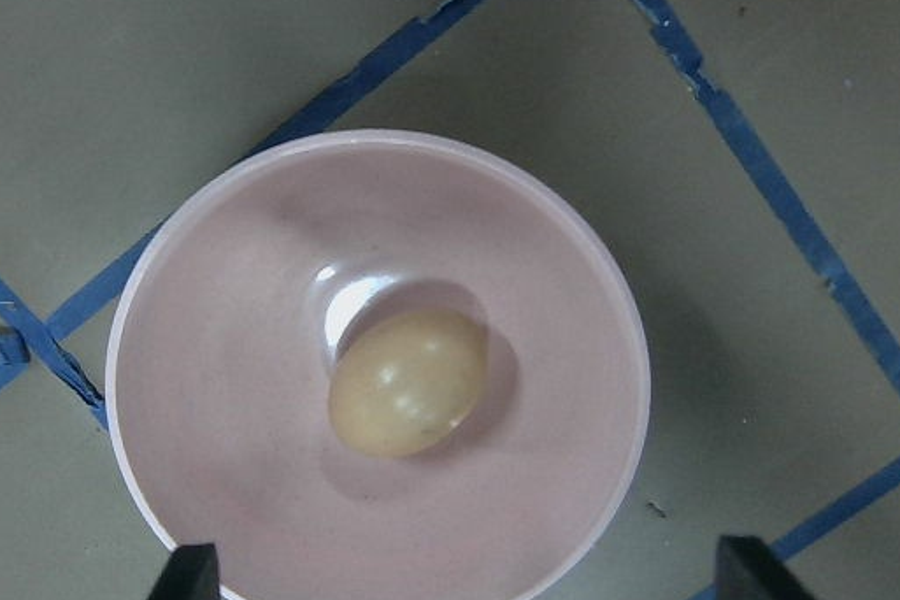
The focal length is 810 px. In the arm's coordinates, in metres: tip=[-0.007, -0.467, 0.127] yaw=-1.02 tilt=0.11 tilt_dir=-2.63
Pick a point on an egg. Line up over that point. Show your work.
Egg: at (411, 378)
Spot straight below the gripper: (439, 393)
Offset right in the image ≈ -0.009 m
Offset up in the image ≈ 0.005 m
Image right, in the arm's axes = (cos(yaw), sin(yaw)) = (cos(-1.02), sin(-1.02)) = (0.523, -0.852)
Image up, in the arm's axes = (-sin(yaw), cos(yaw)) = (0.852, 0.523)
Move = offset right × image right + offset up × image up = -0.009 × (0.523, -0.852) + 0.005 × (0.852, 0.523) = (0.000, 0.010) m
New position = tip + move = (-0.007, -0.467) + (0.000, 0.010) = (-0.007, -0.457) m
Length of the move = √(0.000² + 0.010²) = 0.010 m
Lined up before moving (within 0.02 m)? 0.010 < 0.02, so yes
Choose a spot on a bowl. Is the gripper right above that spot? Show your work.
Bowl: at (328, 234)
Spot straight below the gripper: (439, 393)
Offset right in the image ≈ -0.035 m
Offset up in the image ≈ 0.046 m
Image right, in the arm's axes = (cos(yaw), sin(yaw)) = (cos(-1.02), sin(-1.02)) = (0.523, -0.852)
Image up, in the arm's axes = (-sin(yaw), cos(yaw)) = (0.852, 0.523)
Move = offset right × image right + offset up × image up = -0.035 × (0.523, -0.852) + 0.046 × (0.852, 0.523) = (0.021, 0.054) m
New position = tip + move = (-0.007, -0.467) + (0.021, 0.054) = (0.014, -0.413) m
Length of the move = √(0.021² + 0.054²) = 0.058 m
Lined up (within 0.02 m)? 0.058 ≥ 0.02, so no
